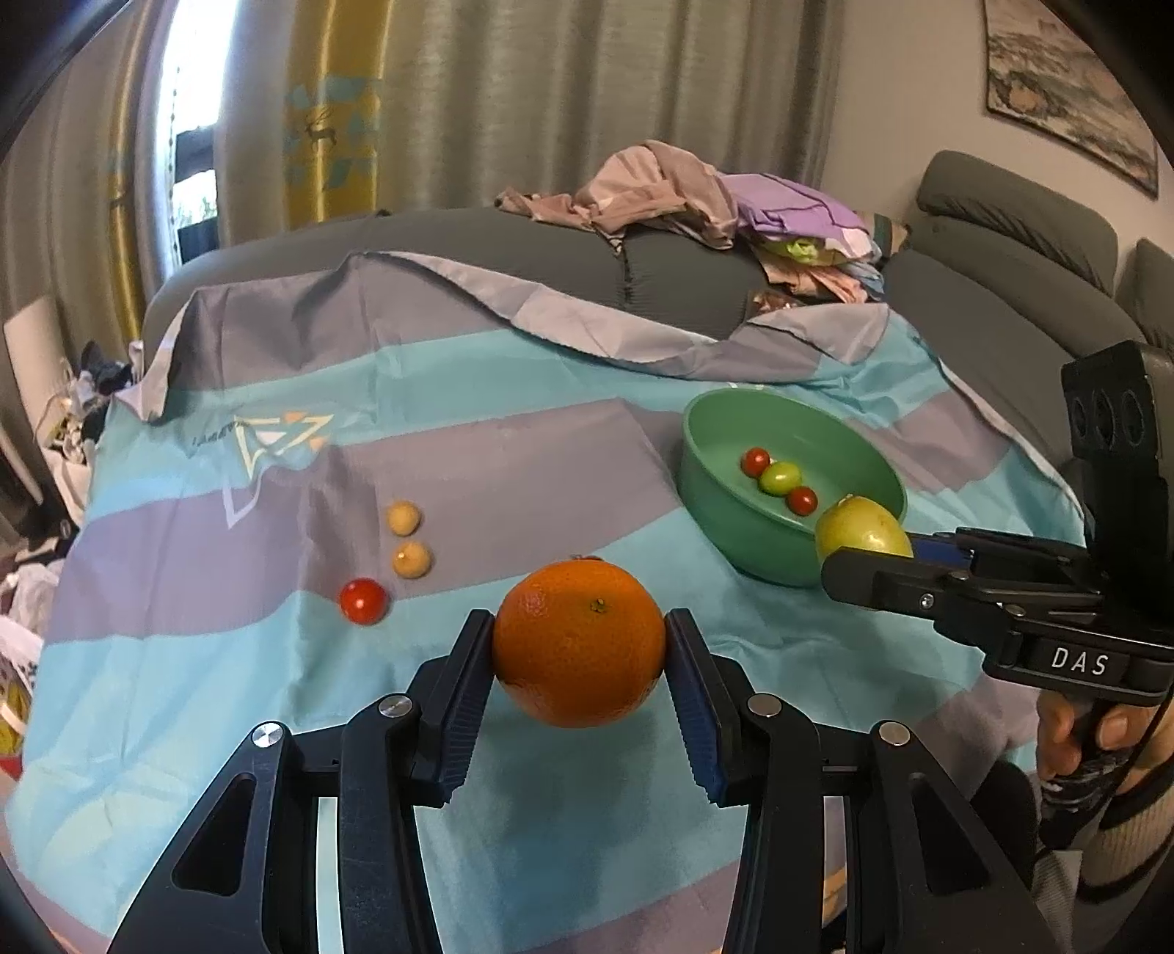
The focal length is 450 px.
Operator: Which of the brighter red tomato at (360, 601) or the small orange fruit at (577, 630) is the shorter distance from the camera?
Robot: the small orange fruit
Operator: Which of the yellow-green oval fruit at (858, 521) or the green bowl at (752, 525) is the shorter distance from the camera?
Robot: the yellow-green oval fruit
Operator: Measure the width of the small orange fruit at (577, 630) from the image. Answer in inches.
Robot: 1.6 inches
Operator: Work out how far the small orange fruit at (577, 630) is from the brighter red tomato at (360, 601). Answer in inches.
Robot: 8.5 inches
